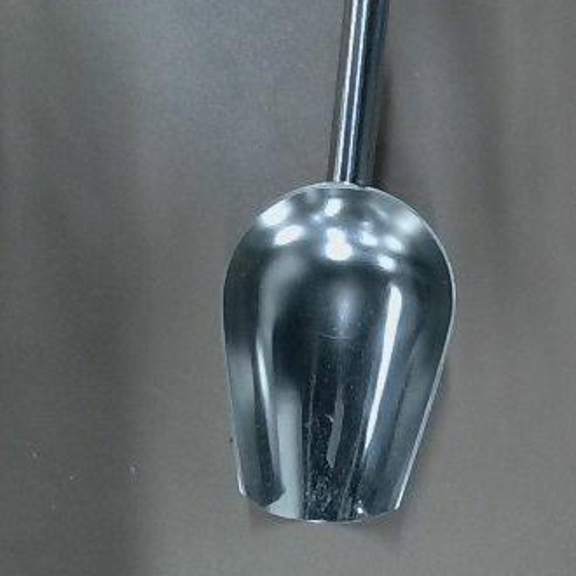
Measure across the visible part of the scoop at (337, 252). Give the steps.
Actual size: about 8.6 cm
Endpoints: (234, 252), (444, 252)
Size in pixels = 444 - 234 = 210 px
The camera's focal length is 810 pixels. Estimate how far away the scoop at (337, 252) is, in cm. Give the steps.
Distance from the camera = focal length * actual size / size in pixels = 810 * 8.6 / 210 = 33.2 cm
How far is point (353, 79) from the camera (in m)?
0.33
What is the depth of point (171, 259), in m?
0.37
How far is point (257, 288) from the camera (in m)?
0.33
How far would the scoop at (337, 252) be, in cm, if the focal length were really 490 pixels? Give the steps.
Distance from the camera = focal length * actual size / size in pixels = 490 * 8.6 / 210 = 20.1 cm
